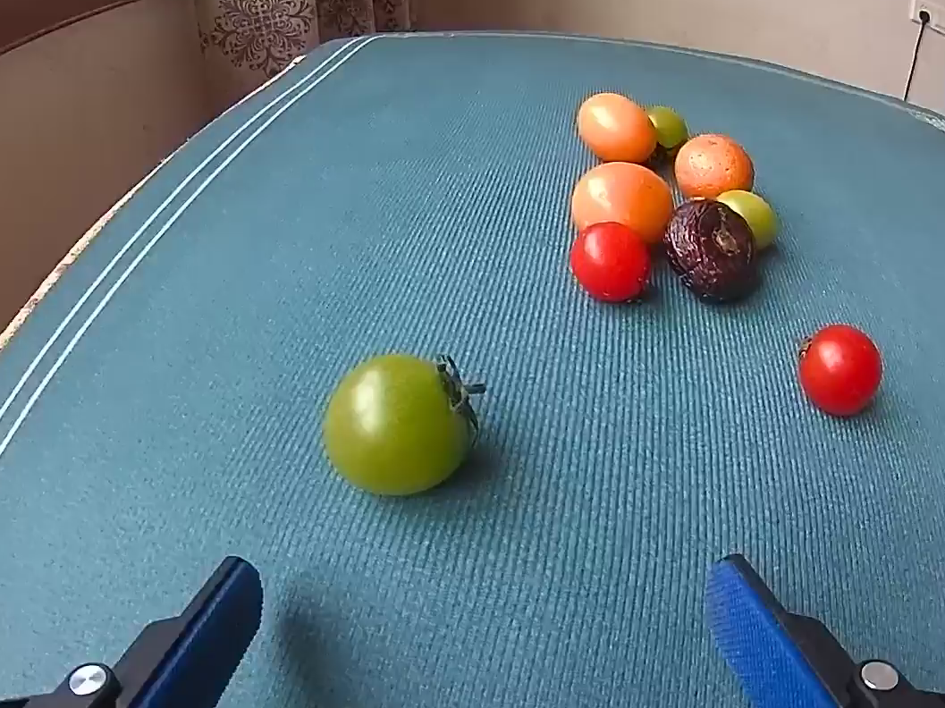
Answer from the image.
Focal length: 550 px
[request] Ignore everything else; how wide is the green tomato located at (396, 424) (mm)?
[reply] ~35 millimetres
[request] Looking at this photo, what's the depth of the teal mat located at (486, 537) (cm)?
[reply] ~13.0 centimetres
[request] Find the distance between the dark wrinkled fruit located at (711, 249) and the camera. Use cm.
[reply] ~17.5 centimetres
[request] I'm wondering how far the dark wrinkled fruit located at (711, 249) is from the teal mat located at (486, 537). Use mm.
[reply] ~125 millimetres
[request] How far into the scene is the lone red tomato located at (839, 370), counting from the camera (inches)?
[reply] ~5.6 inches
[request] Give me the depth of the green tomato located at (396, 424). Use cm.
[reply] ~11.3 centimetres
